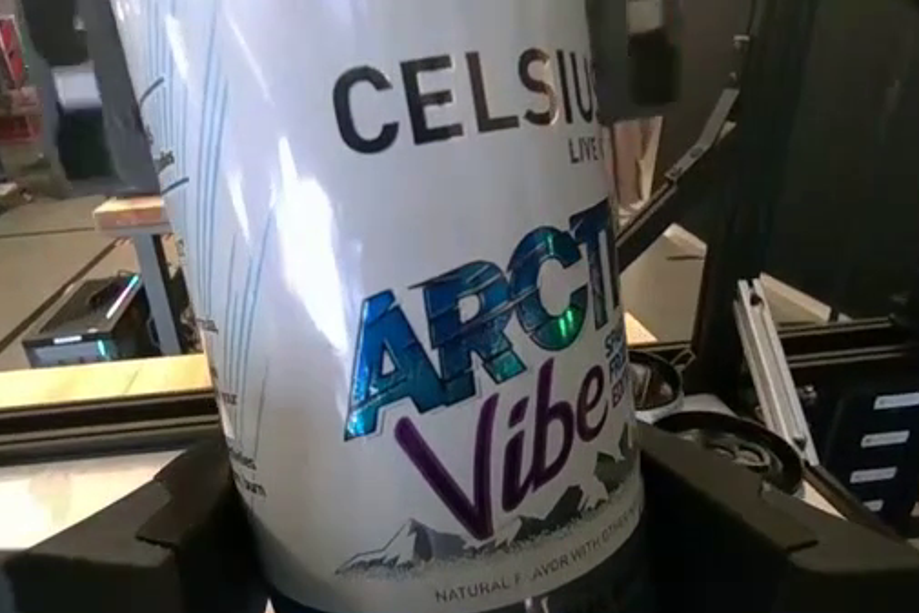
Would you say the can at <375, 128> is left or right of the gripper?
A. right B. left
B. left
